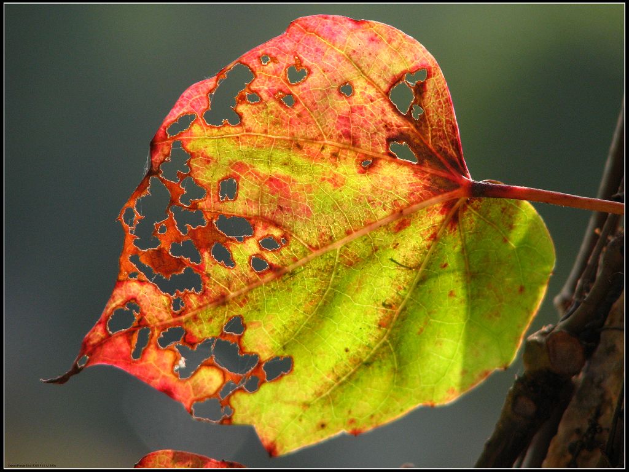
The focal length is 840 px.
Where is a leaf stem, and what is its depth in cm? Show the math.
Location: (545, 197)
Endpoints: (472, 187), (624, 208)
Apparent size = sqrt((624 - 472)**2 + (208 - 187)**2) = 153 px
Actual size ~ 2.7 cm
Distance from the camera = focal length * actual size / apparent size = 840 * 2.7 / 153 = 14.8 cm
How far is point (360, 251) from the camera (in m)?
0.157
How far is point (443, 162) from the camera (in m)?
0.158
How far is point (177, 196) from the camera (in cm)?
15.5
